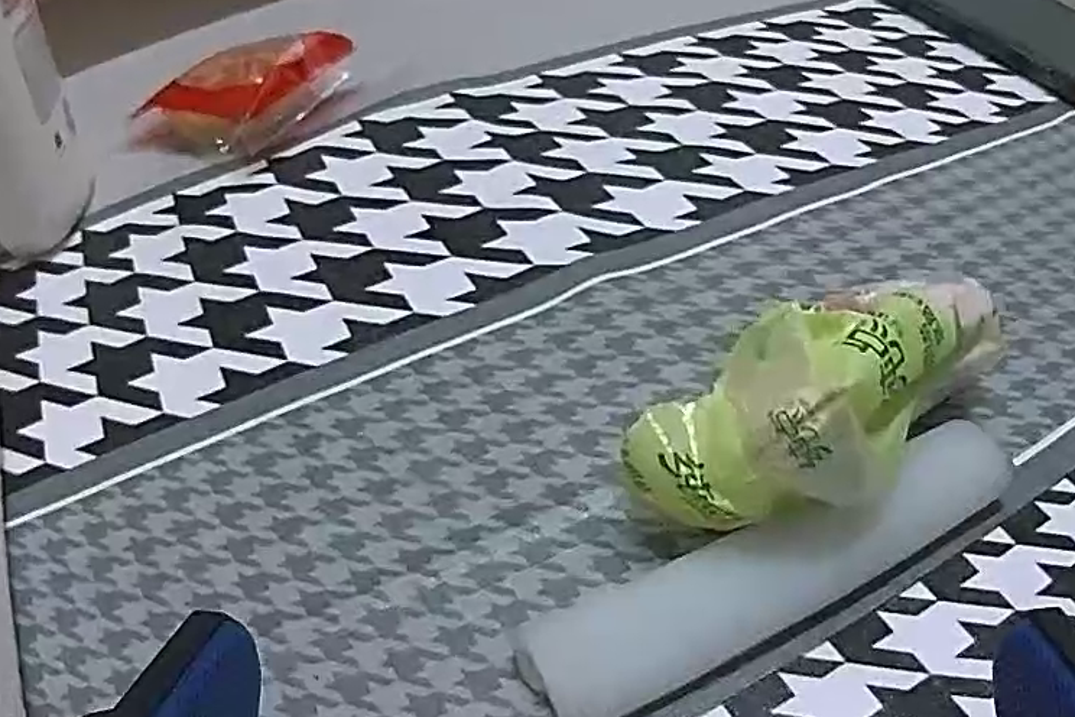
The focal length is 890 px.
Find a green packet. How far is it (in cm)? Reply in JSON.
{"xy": [814, 404], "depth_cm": 15.1}
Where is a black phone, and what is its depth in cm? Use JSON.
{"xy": [1030, 32], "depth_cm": 34.4}
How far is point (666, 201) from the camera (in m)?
0.267
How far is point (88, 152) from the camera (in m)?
0.308
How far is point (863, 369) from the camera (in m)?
0.152
